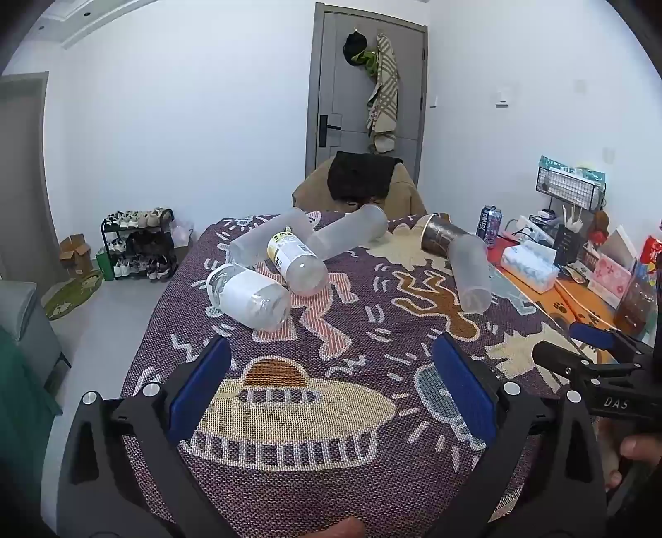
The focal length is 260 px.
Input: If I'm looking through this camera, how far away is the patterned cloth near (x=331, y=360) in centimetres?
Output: 28
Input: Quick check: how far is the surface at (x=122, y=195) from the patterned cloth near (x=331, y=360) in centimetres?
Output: 221
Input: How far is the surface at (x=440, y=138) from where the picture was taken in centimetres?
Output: 154
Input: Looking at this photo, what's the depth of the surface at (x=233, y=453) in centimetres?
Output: 17
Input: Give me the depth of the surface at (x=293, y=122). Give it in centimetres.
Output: 158
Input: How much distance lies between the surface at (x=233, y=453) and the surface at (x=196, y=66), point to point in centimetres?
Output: 209
